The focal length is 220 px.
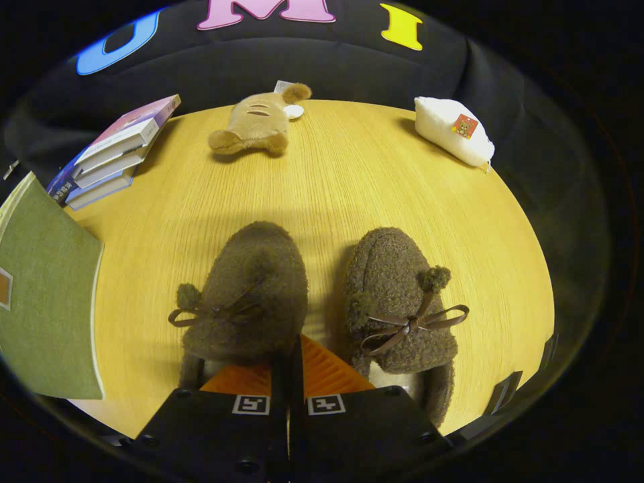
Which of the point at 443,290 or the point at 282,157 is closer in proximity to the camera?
the point at 443,290

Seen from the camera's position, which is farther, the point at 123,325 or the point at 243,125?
the point at 243,125

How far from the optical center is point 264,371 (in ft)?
0.30

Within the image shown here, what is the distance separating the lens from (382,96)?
1.677 feet

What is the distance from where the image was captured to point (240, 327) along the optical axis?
4.35 inches

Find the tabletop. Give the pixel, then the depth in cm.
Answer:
(351, 180), 28.7 cm

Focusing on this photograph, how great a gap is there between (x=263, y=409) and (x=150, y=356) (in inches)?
7.47

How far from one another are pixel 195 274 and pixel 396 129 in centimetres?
47.8

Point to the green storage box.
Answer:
(46, 302)

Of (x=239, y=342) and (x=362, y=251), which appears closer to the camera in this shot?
(x=239, y=342)

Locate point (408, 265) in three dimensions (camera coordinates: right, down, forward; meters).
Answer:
(0.069, 0.021, 0.164)

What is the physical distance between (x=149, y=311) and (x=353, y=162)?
348 millimetres

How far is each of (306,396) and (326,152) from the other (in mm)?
341

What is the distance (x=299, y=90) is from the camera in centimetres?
32.6

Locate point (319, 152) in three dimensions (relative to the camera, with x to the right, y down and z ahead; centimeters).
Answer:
(0.0, -15.8, 31.7)

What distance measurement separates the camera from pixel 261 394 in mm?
70

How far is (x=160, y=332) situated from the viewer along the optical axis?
6.31 inches

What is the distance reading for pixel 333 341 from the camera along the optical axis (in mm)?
178

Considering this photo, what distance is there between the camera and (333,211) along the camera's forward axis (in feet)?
0.84
